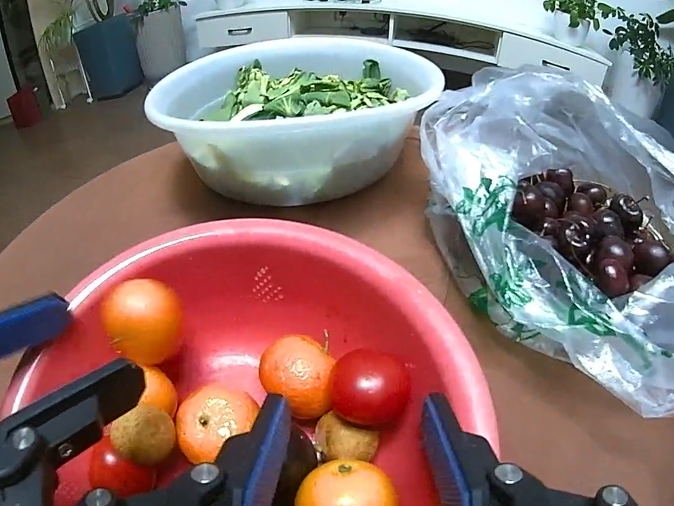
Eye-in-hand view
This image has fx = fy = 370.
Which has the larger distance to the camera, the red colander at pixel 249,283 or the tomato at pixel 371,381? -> the red colander
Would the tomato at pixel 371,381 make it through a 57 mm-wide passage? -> yes
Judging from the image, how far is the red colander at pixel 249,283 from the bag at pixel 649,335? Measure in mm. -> 200 mm
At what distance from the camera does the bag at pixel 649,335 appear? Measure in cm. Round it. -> 14 cm
